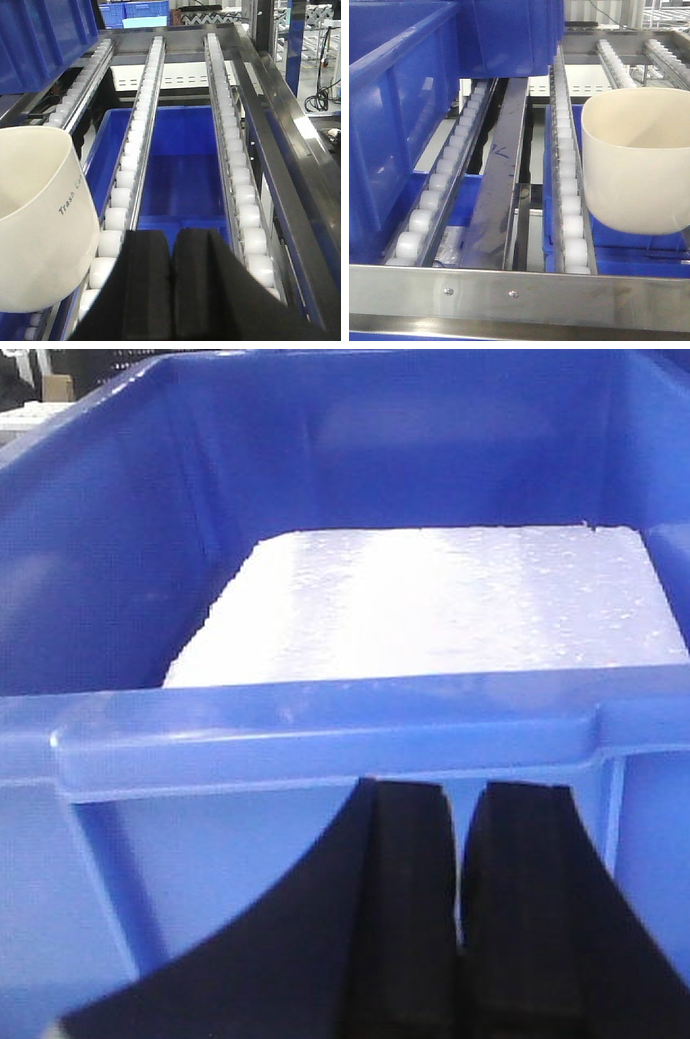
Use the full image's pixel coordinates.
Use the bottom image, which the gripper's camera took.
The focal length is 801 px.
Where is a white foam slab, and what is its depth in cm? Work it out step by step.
Location: (440, 608)
Edges: (209, 611), (664, 589)
Size in the image = sqrt((664 - 209)**2 + (611 - 589)**2) = 456 px
Physical size ~ 24.3 cm
Depth = focal length * physical size / size in the image = 801 * 24.3 / 456 = 42.7 cm
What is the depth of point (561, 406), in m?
0.60
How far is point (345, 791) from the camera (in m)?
0.20
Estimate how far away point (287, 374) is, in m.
0.60
